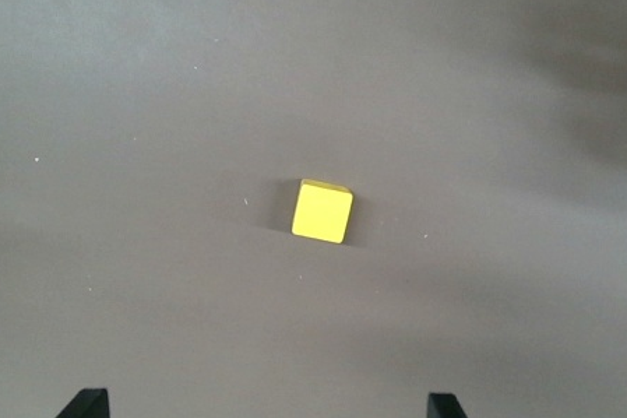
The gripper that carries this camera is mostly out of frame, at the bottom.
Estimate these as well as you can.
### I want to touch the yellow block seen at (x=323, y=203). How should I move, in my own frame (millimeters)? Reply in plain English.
27 mm right, 24 mm up and 359 mm forward, relative to the hand.

